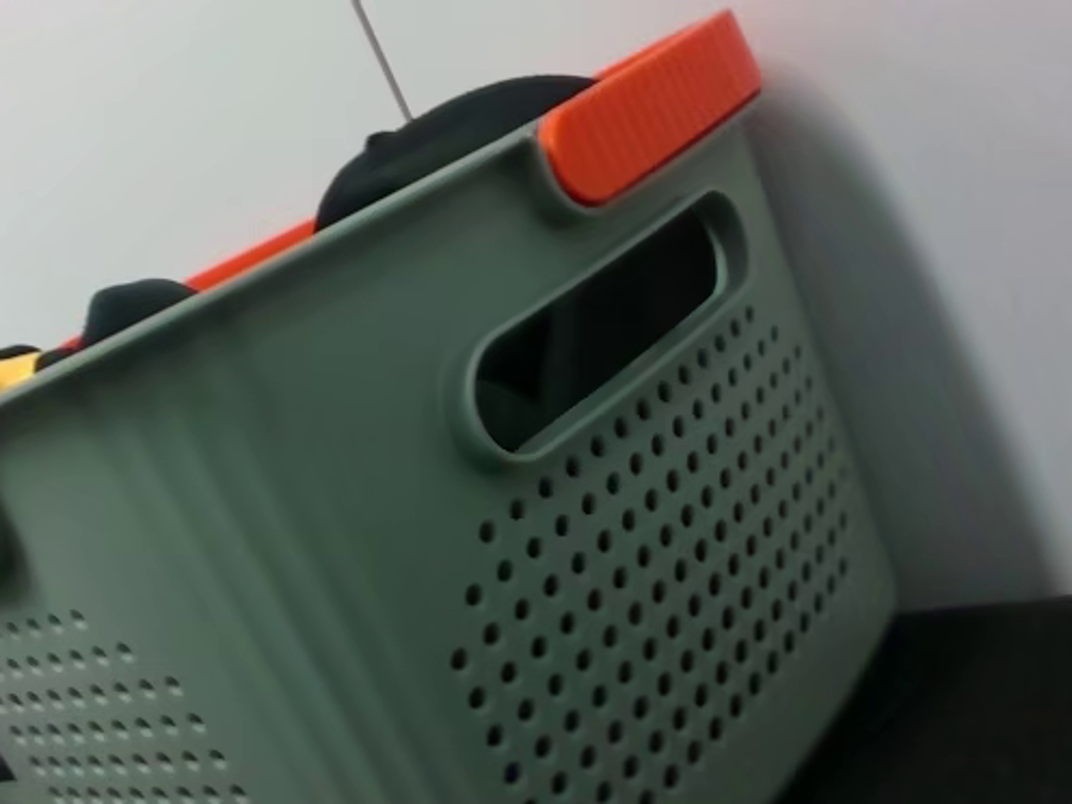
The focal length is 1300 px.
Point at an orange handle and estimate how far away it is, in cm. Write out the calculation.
Pixel: (655, 102)
Edges: (623, 64), (680, 150)
Size in the image = √((680 - 623)² + (150 - 64)²) = 103 px
True size ≈ 2.5 cm
Depth = focal length · true size / size in the image = 1300 · 2.5 / 103 = 31.6 cm
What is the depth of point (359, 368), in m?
0.269
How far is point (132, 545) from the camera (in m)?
0.277
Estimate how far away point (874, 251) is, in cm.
38.6
